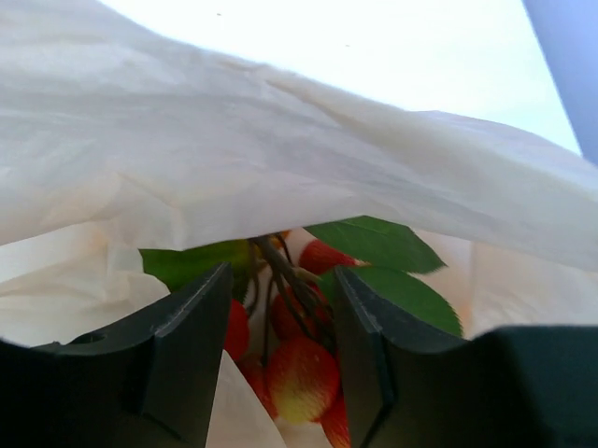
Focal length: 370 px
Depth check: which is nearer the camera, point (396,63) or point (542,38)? point (396,63)
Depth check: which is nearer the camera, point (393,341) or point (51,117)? point (393,341)
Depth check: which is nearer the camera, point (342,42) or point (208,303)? point (208,303)
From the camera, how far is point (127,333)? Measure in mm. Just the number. 78
